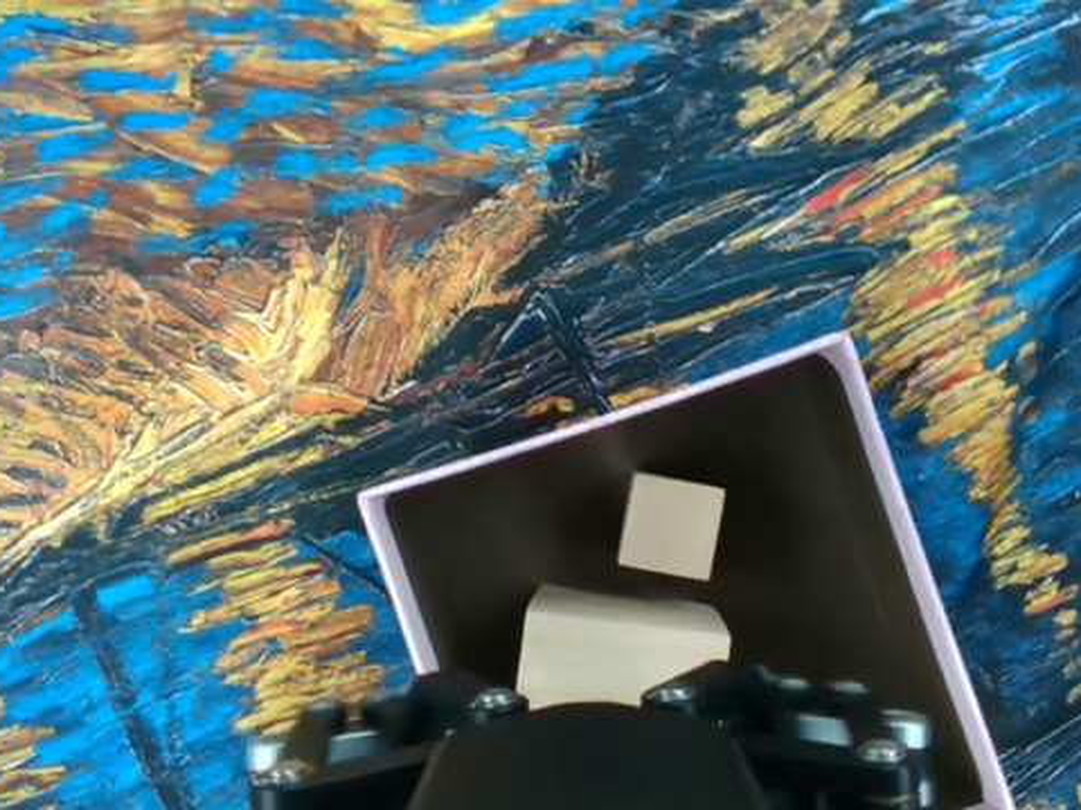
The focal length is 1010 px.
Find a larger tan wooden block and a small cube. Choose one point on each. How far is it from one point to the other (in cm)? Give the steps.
Larger tan wooden block: at (611, 644), depth ≈ 30.0 cm
Small cube: at (676, 507), depth ≈ 32.8 cm
Difference in the image plane ≈ 4.4 cm
Depth difference = 32.8 - 30.0 = 2.8 cm
Distance = √(difference in the image plane² + depth difference²) = √(4.4² + 2.8²) = 5.2 cm
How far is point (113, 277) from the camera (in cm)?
35.7
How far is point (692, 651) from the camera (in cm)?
30.0
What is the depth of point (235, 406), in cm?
35.9
